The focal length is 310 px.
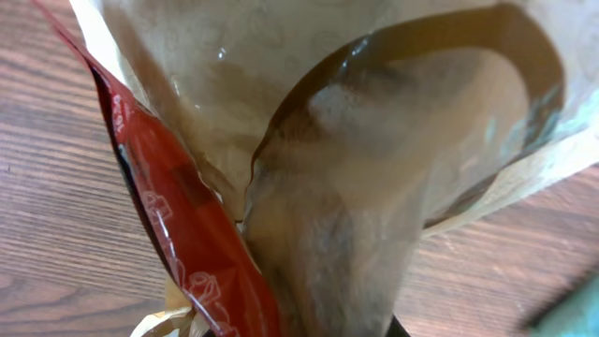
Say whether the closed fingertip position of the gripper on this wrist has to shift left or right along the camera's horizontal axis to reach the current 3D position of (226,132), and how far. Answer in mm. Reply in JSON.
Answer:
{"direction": "left", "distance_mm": 26}

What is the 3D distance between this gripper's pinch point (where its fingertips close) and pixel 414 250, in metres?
0.059

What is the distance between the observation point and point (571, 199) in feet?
0.382

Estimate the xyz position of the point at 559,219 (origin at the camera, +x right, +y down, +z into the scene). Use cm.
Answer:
(10.3, 2.0, 12.0)

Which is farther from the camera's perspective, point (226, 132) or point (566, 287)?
point (566, 287)

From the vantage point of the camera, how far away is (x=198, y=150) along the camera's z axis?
112mm

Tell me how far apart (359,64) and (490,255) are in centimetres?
9.9

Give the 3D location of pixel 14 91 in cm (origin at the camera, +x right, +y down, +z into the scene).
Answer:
(-10.4, -2.8, 10.9)

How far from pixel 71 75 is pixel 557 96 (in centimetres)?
16.6

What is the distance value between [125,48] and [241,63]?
39mm

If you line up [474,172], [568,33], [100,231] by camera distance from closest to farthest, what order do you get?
[568,33] < [474,172] < [100,231]

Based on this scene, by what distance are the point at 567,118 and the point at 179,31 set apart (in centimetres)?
13.4

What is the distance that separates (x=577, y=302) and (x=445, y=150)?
0.101m

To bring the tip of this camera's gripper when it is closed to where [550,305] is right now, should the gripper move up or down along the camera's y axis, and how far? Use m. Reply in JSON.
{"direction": "down", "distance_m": 0.030}

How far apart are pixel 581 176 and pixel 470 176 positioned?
41mm

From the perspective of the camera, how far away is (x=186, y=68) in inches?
4.08

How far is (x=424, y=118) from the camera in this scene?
0.106 m

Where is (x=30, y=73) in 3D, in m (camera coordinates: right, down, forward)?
(-0.095, -0.034, 0.106)

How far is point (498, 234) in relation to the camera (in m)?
0.125

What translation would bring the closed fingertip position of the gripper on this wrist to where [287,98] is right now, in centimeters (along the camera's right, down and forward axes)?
(-0.4, -5.8, 1.1)

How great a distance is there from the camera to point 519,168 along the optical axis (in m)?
0.111

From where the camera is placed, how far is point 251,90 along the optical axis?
0.106 m

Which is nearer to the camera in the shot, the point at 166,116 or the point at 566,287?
the point at 166,116

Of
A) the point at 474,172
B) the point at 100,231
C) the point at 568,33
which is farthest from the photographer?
the point at 100,231

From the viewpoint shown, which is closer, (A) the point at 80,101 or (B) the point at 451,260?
(A) the point at 80,101

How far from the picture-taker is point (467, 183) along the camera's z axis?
0.114 meters

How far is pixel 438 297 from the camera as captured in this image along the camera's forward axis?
0.141 meters
